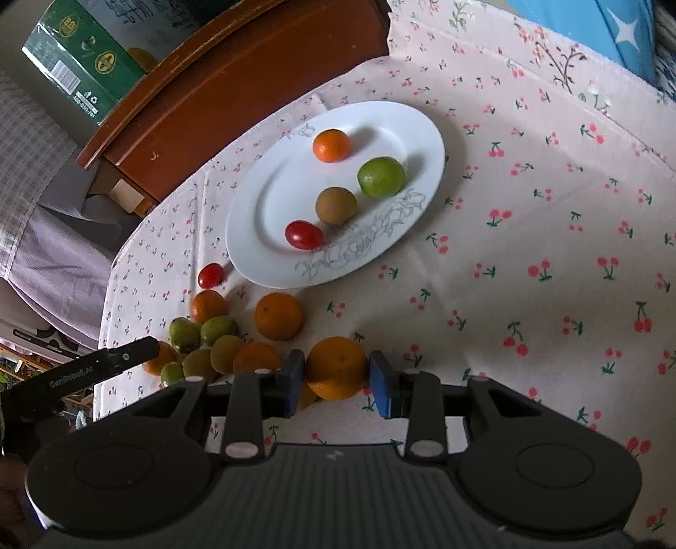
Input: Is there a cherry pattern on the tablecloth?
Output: Yes, the tablecloth is printed with small cherries.
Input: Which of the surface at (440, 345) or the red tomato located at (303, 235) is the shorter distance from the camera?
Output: The surface at (440, 345).
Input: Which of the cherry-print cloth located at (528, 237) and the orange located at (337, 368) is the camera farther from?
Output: The cherry-print cloth.
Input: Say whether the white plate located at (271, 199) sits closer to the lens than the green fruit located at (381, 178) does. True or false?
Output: False.
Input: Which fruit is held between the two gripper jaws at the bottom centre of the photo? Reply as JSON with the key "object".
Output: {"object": "orange"}
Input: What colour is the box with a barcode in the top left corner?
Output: The box with the barcode is green.
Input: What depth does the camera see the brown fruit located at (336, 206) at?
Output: 8.3 in.
